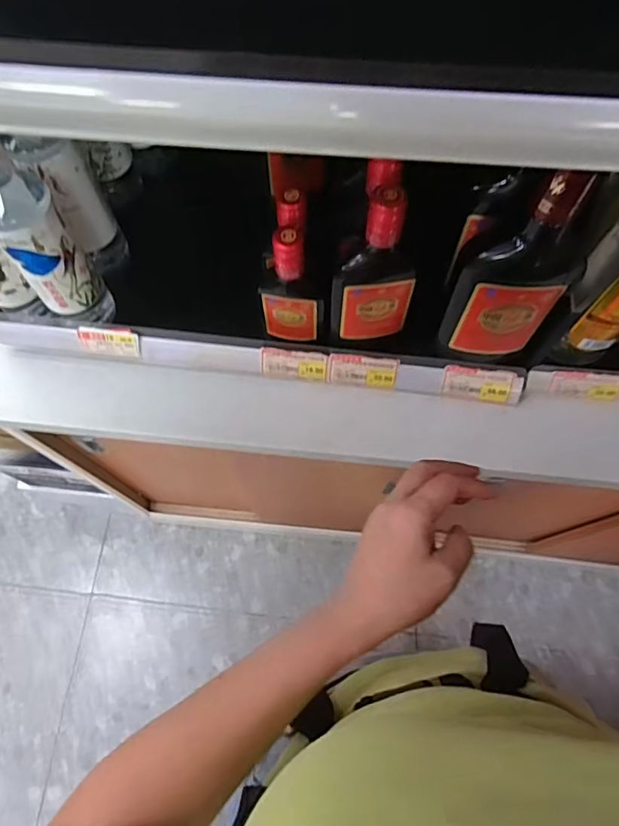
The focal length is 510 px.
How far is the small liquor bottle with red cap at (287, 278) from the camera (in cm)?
48.7
